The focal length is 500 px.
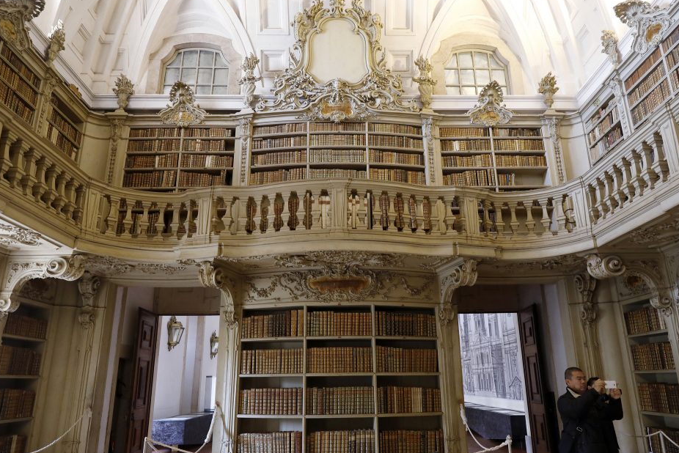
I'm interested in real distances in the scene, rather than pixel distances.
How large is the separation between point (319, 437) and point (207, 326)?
7698 millimetres

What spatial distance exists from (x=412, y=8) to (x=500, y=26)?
1.54 metres

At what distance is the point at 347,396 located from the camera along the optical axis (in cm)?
581

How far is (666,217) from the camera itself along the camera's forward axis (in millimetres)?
4255

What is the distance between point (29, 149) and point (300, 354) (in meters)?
3.45

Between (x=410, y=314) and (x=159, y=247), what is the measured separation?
10.00ft

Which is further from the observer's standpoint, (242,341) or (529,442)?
(529,442)

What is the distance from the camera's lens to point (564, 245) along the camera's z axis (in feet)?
18.0

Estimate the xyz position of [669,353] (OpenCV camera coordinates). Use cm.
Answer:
(364, 140, 548)

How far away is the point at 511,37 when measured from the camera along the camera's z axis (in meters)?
8.18

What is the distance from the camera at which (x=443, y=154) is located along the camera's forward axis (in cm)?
710

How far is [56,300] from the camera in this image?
6.39 metres

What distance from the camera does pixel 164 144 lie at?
721cm

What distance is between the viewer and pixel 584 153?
6949 millimetres

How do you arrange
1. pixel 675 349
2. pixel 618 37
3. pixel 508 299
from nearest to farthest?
pixel 675 349 < pixel 618 37 < pixel 508 299

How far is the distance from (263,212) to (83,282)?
2569 millimetres

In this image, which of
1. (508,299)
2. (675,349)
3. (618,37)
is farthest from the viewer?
(508,299)

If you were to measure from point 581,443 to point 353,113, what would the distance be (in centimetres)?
503

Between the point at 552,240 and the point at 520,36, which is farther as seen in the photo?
the point at 520,36

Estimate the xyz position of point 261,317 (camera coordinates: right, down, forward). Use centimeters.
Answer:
(-95, 111, 617)

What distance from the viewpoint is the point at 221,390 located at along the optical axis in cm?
604

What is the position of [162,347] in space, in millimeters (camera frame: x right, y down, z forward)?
(-3561, 2427, 10278)
